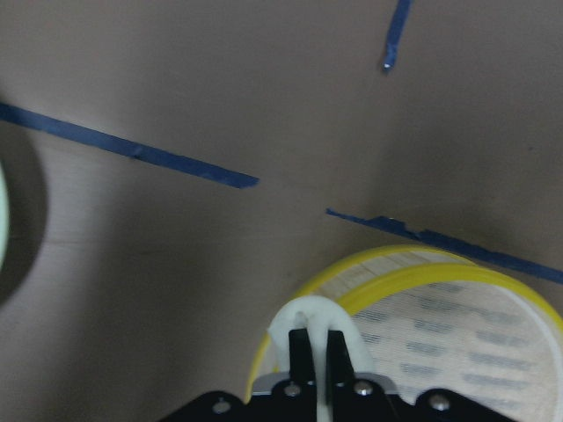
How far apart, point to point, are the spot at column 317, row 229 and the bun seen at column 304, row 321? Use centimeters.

Best guess: 12.4 cm.

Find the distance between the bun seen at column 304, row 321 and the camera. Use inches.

It's roughly 6.2 in from the lens.

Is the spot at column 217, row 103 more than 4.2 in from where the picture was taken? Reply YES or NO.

YES.

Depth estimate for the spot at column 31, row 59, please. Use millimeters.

It's 231 mm away.

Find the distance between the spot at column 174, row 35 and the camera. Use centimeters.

I'd estimate 24.4 cm.

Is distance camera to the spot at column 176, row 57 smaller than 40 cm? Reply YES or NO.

YES.

